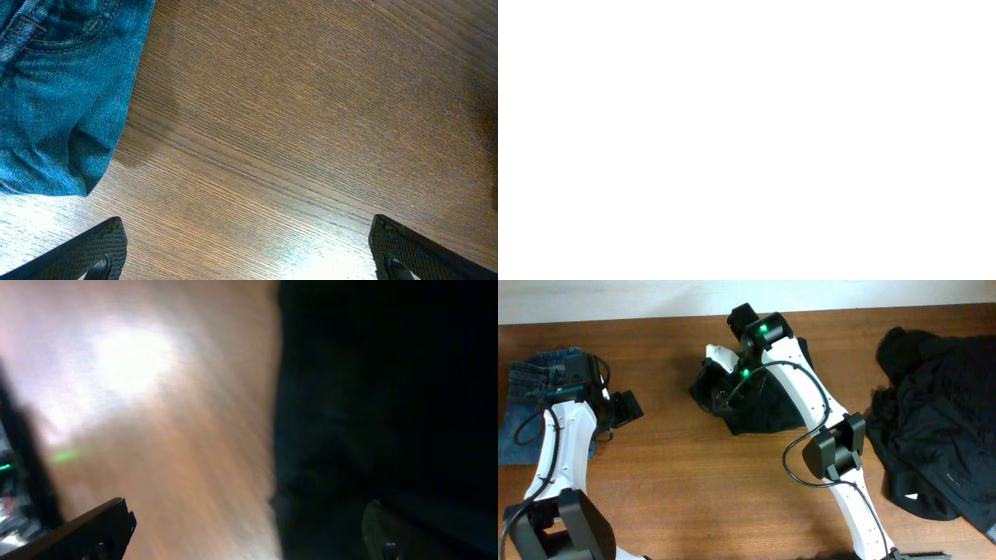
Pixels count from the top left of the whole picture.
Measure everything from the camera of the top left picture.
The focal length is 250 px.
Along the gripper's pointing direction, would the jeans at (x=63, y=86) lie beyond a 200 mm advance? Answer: No.
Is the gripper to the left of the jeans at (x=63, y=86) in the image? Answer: No.
